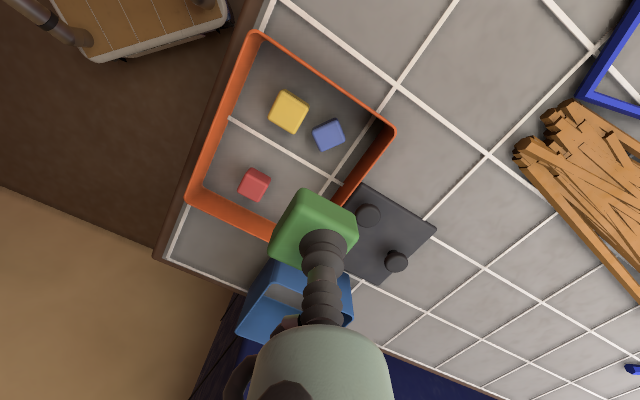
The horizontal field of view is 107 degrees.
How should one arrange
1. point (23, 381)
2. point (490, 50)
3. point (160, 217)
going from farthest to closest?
point (160, 217)
point (23, 381)
point (490, 50)

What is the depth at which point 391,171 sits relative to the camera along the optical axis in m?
0.332

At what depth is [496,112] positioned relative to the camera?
29.3 cm

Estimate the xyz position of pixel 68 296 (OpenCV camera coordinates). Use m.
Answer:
(-1.050, 0.403, 0.995)

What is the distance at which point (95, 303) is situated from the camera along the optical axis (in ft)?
3.365

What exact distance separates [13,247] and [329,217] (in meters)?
1.607

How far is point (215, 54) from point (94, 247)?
1116 millimetres

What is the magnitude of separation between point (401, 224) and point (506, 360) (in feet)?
1.581

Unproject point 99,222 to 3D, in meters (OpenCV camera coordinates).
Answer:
(-1.173, 0.120, 1.268)

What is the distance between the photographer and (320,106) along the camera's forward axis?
293 mm

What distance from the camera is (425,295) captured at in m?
0.448

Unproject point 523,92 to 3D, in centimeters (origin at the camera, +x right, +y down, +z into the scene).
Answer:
(24.0, -12.7, 28.2)

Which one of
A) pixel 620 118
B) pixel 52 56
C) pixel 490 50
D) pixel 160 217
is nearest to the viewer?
pixel 490 50

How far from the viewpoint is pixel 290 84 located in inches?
11.11

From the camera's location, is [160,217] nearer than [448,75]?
No

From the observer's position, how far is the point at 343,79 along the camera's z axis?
0.914 ft

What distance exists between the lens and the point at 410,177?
0.336 meters

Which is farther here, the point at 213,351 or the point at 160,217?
the point at 160,217

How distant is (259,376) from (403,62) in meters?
0.310

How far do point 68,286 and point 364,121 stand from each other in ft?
4.663

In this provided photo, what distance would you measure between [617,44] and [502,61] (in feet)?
0.335

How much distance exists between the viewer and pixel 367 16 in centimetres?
25.0

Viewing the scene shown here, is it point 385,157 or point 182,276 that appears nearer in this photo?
point 385,157
